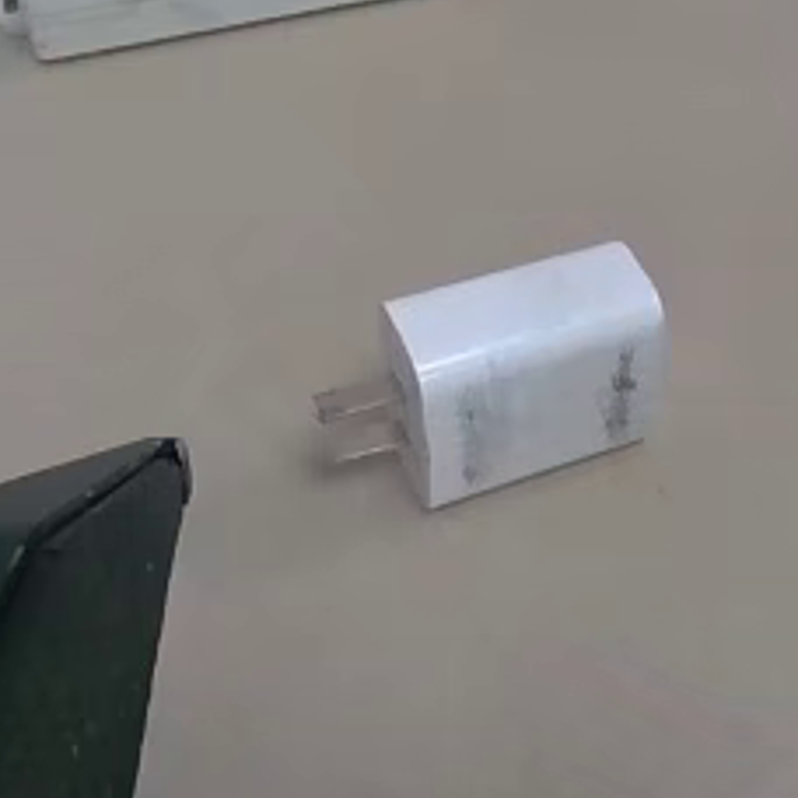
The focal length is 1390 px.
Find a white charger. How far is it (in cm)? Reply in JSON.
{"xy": [530, 365], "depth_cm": 23.5}
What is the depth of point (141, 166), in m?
0.329
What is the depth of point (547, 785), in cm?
21.9
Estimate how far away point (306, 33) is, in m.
0.365
